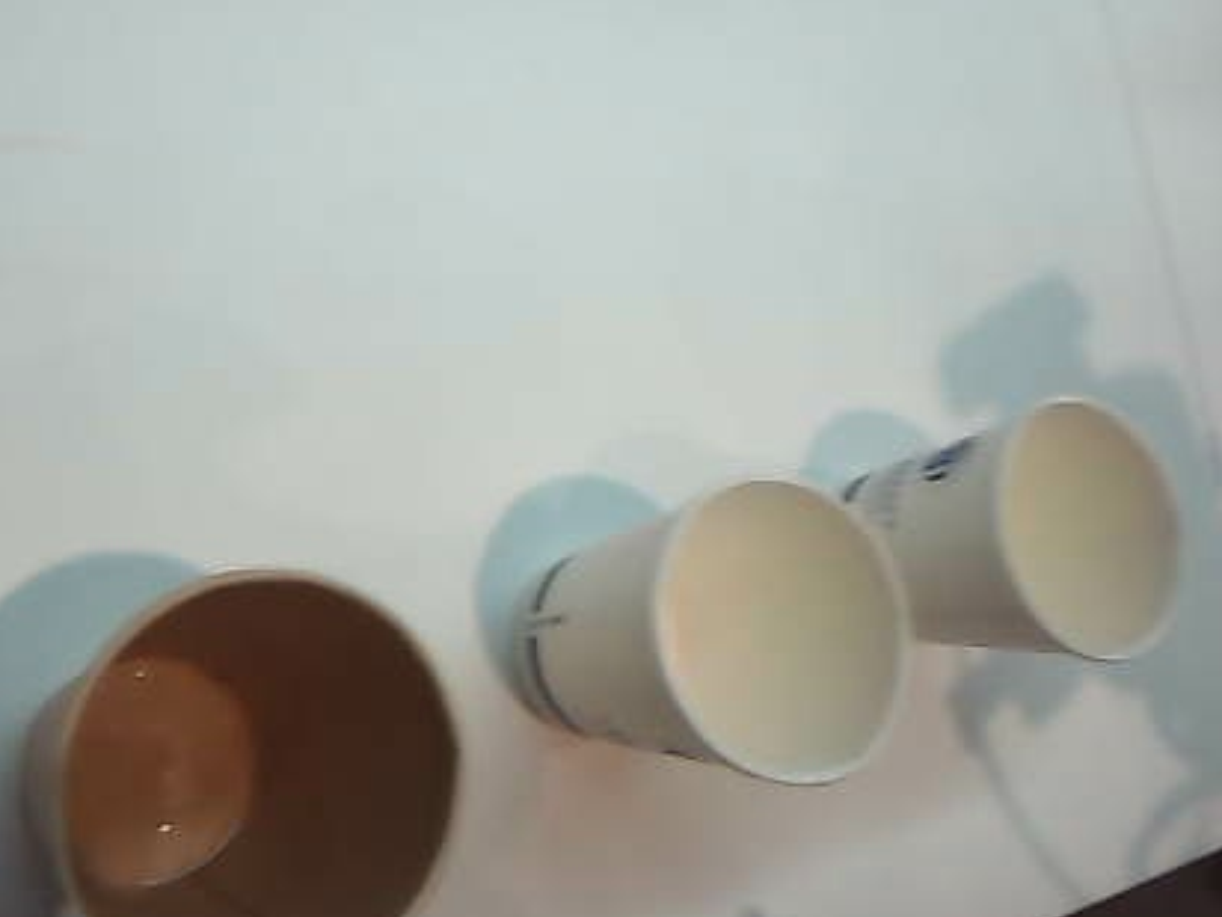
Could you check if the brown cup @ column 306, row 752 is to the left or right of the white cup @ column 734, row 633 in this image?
left

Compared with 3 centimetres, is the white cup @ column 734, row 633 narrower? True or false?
false

